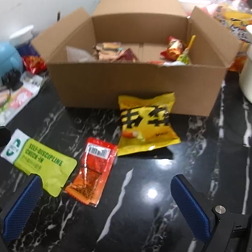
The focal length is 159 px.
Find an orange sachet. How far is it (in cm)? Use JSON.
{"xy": [93, 171], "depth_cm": 17.6}
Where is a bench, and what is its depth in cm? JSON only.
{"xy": [161, 211], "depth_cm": 14.4}
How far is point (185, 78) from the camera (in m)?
0.158
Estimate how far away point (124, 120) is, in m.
0.183
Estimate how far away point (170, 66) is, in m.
0.149
